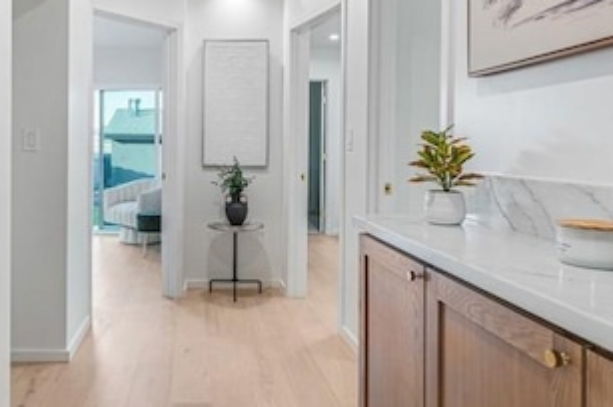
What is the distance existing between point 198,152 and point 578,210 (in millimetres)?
3196

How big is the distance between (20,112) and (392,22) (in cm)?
209

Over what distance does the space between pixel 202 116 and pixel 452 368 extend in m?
3.24

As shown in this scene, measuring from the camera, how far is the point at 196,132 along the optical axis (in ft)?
13.7

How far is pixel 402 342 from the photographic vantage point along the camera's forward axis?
1602 millimetres

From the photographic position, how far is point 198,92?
4.13 metres

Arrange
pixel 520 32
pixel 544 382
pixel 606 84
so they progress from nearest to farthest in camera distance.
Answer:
pixel 544 382 → pixel 606 84 → pixel 520 32

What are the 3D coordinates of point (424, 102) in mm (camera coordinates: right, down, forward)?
(672, -627, 3270)

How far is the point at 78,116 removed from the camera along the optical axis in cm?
283

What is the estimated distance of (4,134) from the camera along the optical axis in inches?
67.2

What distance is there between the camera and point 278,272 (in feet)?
14.6

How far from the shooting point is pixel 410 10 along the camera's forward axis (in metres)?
3.18

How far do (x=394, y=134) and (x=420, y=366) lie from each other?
171cm

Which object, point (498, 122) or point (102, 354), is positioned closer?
point (498, 122)

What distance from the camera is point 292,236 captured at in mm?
4236

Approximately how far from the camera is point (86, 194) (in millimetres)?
3056

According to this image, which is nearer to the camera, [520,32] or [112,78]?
[520,32]

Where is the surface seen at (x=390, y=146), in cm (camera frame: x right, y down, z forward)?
(42, -33, 296)

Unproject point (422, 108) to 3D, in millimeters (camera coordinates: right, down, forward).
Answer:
(660, -591, 3271)

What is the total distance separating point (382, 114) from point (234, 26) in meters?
1.87

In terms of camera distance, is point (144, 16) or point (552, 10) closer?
point (552, 10)

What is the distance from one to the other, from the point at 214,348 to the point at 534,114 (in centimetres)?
222

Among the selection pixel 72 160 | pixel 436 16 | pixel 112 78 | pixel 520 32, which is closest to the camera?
pixel 520 32
